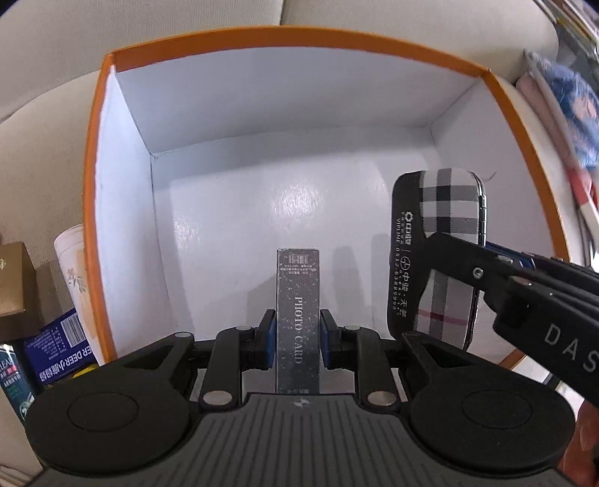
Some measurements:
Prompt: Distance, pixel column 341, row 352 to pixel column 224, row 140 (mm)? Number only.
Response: 195

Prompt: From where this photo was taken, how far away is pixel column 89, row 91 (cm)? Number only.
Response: 21.5

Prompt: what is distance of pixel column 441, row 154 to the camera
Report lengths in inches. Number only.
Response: 9.6

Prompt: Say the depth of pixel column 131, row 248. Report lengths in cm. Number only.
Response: 13.4

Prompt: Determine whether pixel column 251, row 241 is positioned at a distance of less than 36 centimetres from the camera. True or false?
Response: true

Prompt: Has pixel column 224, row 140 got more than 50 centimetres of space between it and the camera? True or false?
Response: false

